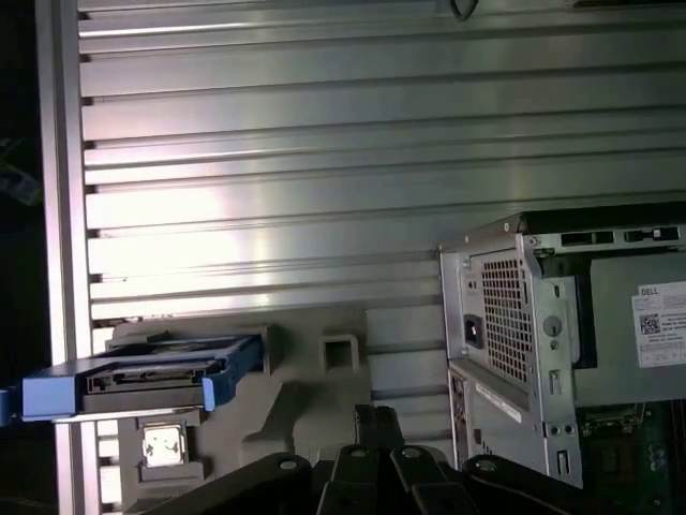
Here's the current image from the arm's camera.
dist the point at x=17, y=227 to the point at x=479, y=340 (centimetres) ... 132.6
depth diff the point at x=456, y=50 - the point at x=109, y=400 (centimetres) ... 17.1
sensor-to-point at x=479, y=340 distance (centimetres) ... 31.8
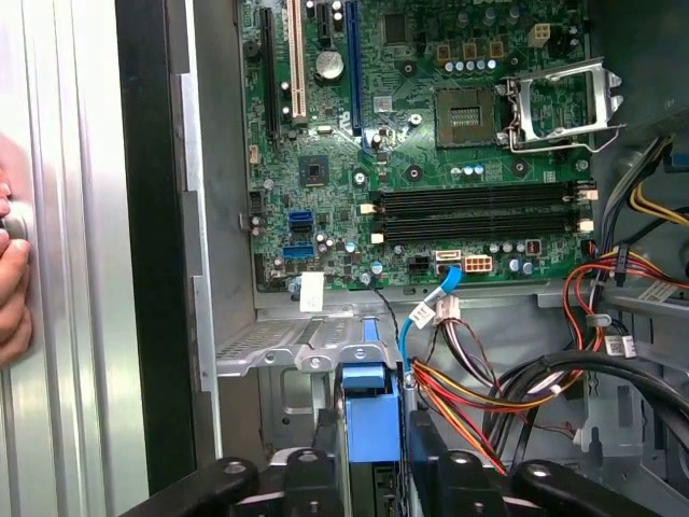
dist the point at x=511, y=276 to the point at x=353, y=167 (centimetres) ... 13.7
sensor-to-point at x=245, y=463 distance (centimetres) ... 10.5
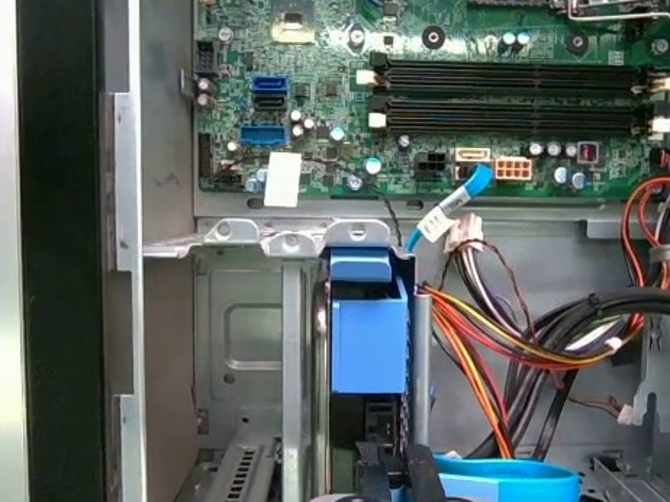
dist the point at x=289, y=251 to the point at x=65, y=10 (centimetres) ... 7.9
sensor-to-point at x=634, y=441 distance (centimetres) ... 31.7
